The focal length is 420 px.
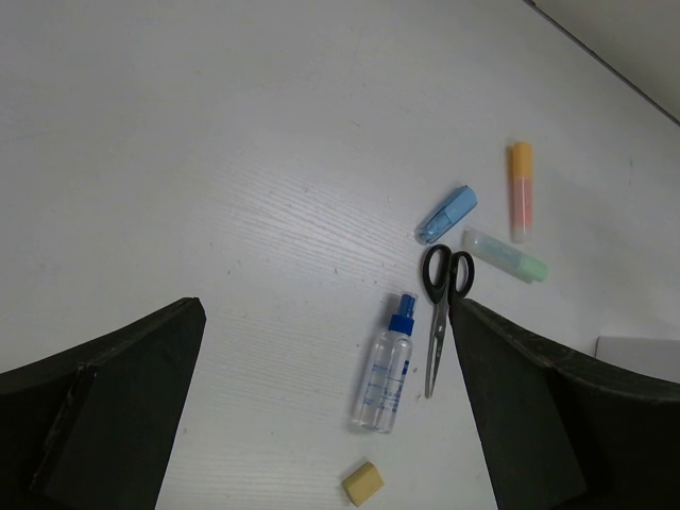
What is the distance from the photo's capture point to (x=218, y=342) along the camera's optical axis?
336mm

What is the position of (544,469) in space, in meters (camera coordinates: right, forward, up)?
(0.041, 0.083, -0.042)

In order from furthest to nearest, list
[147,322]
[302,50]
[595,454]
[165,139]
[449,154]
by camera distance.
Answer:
[449,154], [302,50], [165,139], [147,322], [595,454]

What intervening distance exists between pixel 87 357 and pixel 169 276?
0.247 metres

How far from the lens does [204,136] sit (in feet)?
1.127

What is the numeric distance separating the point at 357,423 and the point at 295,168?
24.1 centimetres

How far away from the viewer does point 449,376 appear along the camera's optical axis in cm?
43.4

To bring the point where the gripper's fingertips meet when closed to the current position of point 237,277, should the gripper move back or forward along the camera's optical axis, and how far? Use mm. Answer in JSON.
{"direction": "forward", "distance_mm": 197}

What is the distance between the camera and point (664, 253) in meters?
0.627

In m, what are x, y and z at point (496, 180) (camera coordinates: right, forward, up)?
(0.180, 0.484, 0.095)

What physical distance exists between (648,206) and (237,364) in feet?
2.083

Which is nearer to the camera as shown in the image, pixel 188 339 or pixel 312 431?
pixel 188 339

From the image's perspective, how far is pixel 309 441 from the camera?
0.363 m

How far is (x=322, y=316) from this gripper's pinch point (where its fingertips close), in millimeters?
230

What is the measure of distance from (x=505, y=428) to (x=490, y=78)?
1.604 feet

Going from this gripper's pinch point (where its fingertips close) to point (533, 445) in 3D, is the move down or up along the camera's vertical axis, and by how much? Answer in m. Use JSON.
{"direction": "down", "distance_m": 0.023}

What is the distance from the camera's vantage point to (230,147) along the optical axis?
352 mm

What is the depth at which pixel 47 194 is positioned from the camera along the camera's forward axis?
0.961ft

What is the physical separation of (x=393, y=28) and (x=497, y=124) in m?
0.165

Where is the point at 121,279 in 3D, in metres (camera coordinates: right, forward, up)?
(-0.166, 0.309, -0.014)

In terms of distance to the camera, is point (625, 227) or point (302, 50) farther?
point (625, 227)

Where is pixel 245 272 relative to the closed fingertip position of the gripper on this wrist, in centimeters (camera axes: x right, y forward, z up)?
(-7.6, 20.0, 0.7)

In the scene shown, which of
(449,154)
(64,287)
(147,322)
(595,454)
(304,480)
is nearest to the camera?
(595,454)

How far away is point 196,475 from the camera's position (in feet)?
1.054

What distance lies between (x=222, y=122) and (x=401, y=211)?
189 millimetres

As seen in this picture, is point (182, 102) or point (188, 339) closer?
point (188, 339)

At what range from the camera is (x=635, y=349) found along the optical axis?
49.8cm
